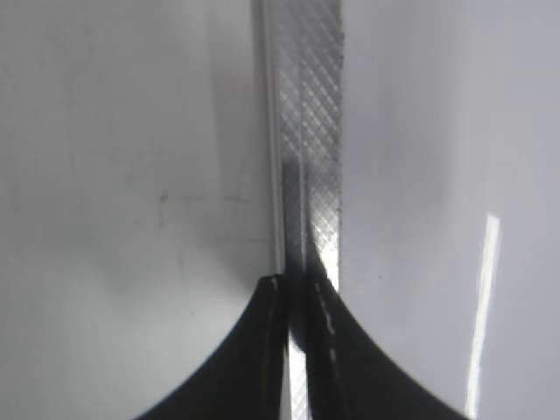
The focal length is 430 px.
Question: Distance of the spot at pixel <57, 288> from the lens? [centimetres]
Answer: 10.6 centimetres

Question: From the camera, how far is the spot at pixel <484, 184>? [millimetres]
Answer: 125 millimetres

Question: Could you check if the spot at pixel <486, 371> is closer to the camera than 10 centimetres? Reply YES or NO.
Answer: NO

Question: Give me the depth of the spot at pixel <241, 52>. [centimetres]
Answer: 9.5 centimetres

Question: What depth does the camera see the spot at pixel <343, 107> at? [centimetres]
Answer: 10.2 centimetres

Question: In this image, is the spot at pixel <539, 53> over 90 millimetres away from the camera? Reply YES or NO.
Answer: YES

